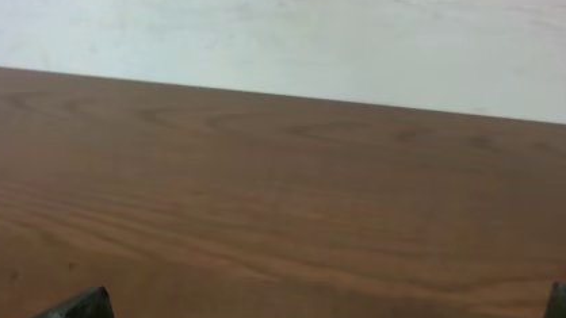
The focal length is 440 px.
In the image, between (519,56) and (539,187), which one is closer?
(539,187)

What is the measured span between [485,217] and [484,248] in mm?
44

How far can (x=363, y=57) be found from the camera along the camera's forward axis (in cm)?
55.6

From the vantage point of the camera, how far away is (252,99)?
0.616 m

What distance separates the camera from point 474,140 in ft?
1.693

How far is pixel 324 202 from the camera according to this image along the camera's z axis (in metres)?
0.412

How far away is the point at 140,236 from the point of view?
1.233 feet

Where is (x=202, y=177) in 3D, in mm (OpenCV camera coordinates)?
(-79, 19, 450)

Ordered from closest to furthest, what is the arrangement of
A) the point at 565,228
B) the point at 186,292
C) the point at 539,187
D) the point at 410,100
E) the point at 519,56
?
1. the point at 186,292
2. the point at 565,228
3. the point at 539,187
4. the point at 519,56
5. the point at 410,100

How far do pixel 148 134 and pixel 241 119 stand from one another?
0.112 metres

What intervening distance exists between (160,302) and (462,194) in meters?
0.290

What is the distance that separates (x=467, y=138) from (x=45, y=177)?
0.464 m

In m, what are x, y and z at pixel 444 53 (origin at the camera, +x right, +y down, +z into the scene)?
(0.200, -0.130, 0.525)

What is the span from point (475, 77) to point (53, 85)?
1.917ft

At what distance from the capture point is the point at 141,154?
49.1 centimetres

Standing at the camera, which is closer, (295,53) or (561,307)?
(561,307)

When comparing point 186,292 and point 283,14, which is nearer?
point 186,292

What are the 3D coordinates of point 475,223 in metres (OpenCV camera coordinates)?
(0.174, 0.059, 0.380)

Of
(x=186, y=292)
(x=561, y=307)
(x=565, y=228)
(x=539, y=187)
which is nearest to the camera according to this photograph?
(x=561, y=307)

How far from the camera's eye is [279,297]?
31.6 cm

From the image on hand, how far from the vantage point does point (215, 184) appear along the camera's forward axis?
44.0 cm

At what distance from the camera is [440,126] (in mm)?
545

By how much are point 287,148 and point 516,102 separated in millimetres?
297
